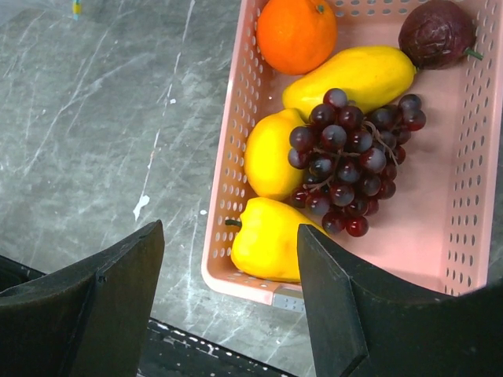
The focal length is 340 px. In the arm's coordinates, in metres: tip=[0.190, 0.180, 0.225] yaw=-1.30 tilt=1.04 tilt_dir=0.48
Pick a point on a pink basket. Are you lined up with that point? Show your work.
Pink basket: pixel (425, 241)
Going straight down, the gripper lands at: (307, 231)
Error right in the picture ≈ 0.109 m
Error up in the picture ≈ -0.010 m
Picture right, in the arm's axes = (cos(yaw), sin(yaw)) = (cos(-1.30), sin(-1.30)) = (0.267, -0.964)
Picture up, in the arm's axes = (-sin(yaw), cos(yaw)) = (0.964, 0.267)
Move = error right × picture right + error up × picture up = 0.109 × (0.267, -0.964) + (-0.010) × (0.964, 0.267) = (0.019, -0.108) m
Target = tip + move = (0.190, 0.180) + (0.019, -0.108) = (0.209, 0.072) m
Length of the move = √(0.019² + (-0.108)²) = 0.110 m
Lined up (within 0.02 m)? 0.110 ≥ 0.02, so no
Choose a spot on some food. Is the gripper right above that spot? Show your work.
Food: pixel (296, 31)
Going straight down, the gripper lands at: (307, 231)
Error right in the picture ≈ 0.007 m (as if seen from straight overhead; perspective puts the point's pixel left of the landing spot)
Error up in the picture ≈ 0.171 m
Picture right, in the arm's axes = (cos(yaw), sin(yaw)) = (cos(-1.30), sin(-1.30)) = (0.267, -0.964)
Picture up, in the arm's axes = (-sin(yaw), cos(yaw)) = (0.964, 0.267)
Move = error right × picture right + error up × picture up = 0.007 × (0.267, -0.964) + 0.171 × (0.964, 0.267) = (0.167, 0.039) m
Target = tip + move = (0.190, 0.180) + (0.167, 0.039) = (0.357, 0.219) m
Length of the move = √(0.167² + 0.039²) = 0.171 m
Lined up (within 0.02 m)? 0.171 ≥ 0.02, so no
